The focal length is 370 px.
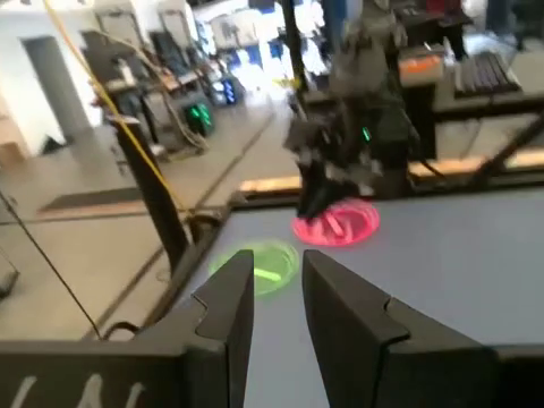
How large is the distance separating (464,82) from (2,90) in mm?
6076

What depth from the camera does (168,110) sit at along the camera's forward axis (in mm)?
4341

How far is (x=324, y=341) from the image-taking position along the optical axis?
91 millimetres

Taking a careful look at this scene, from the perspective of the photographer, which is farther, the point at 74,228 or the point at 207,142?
the point at 207,142

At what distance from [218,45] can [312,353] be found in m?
5.045

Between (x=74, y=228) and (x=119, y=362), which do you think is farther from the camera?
(x=74, y=228)

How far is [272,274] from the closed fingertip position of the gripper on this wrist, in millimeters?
510

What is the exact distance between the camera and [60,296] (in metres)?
2.198

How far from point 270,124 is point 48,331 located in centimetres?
340.3

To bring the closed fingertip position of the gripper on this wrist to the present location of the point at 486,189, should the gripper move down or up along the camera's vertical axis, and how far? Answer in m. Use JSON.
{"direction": "up", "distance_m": 0.047}

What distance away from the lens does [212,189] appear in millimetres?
3125

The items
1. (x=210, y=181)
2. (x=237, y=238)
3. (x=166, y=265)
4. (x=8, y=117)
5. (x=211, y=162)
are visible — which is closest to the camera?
(x=237, y=238)

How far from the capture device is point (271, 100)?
5506mm

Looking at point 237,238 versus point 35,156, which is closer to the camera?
point 237,238

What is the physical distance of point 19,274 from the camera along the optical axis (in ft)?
8.327

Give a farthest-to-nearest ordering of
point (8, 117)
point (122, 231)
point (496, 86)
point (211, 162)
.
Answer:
point (8, 117)
point (211, 162)
point (122, 231)
point (496, 86)

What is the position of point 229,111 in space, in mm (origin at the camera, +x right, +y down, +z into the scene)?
(-649, -1391, 5521)

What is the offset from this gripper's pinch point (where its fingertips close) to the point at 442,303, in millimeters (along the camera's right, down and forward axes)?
(216, 107, 374)

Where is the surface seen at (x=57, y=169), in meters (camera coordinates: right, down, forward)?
(-3.022, -0.487, 4.954)

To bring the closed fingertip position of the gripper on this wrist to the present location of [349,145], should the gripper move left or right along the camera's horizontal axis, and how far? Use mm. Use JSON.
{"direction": "right", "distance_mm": 92}

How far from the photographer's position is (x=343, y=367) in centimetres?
7.9

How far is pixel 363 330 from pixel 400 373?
13 millimetres

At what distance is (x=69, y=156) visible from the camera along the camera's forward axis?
207.29 inches

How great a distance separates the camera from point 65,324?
194.0 centimetres

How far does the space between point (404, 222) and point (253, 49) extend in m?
4.754

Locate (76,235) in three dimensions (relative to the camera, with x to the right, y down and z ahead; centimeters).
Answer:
(-163.2, 26.0, 294.7)

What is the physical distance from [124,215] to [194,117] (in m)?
1.999
